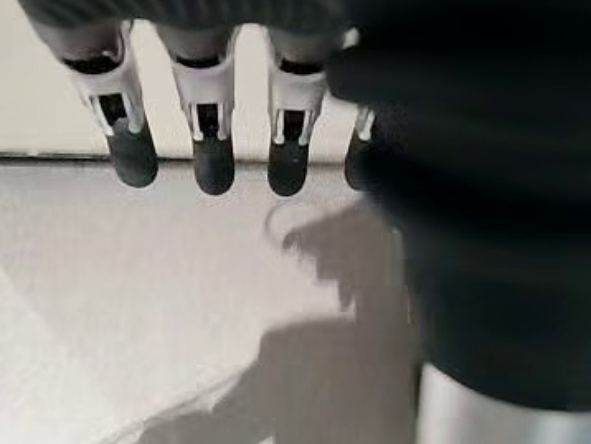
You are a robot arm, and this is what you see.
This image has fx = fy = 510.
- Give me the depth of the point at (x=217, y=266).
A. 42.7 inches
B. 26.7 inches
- B
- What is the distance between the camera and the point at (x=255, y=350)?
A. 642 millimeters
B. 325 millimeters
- A
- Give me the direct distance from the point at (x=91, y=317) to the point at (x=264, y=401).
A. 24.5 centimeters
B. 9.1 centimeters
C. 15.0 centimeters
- A
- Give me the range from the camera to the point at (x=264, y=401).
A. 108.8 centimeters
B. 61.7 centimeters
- B
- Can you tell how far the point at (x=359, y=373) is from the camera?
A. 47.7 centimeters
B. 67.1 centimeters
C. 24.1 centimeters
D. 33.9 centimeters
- B
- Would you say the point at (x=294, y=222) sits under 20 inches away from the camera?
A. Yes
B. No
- B
